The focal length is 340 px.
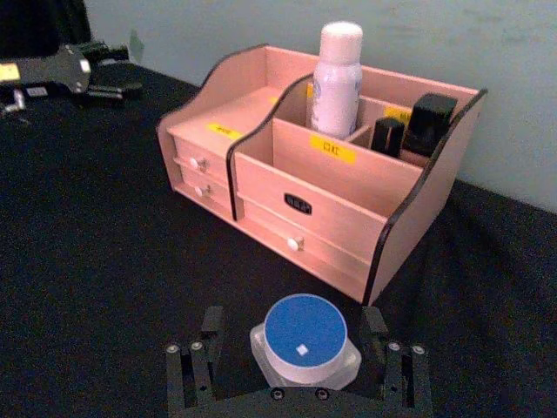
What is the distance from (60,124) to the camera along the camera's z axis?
0.593m

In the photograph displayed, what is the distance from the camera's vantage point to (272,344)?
0.692 ft

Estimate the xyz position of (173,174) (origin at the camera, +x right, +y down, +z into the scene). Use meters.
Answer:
(-0.125, -0.042, 0.419)

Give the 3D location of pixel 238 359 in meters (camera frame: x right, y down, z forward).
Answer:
(-0.029, 0.116, 0.263)

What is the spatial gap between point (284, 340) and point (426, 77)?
370 millimetres

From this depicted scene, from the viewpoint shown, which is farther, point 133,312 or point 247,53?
point 247,53

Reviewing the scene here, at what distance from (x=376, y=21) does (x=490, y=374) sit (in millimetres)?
401

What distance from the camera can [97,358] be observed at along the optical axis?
0.869ft

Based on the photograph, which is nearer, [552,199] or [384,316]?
[384,316]

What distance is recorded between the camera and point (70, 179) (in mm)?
457

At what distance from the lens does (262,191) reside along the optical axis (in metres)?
0.326

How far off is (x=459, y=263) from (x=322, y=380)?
7.79 inches

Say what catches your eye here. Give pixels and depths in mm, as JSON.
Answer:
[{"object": "jar", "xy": [305, 339], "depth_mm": 213}]

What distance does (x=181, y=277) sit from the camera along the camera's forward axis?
326 mm

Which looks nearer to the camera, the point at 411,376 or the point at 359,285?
the point at 411,376

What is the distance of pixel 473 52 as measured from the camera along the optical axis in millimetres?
377

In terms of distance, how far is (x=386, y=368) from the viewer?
12.7 cm

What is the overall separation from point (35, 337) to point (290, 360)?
221 millimetres
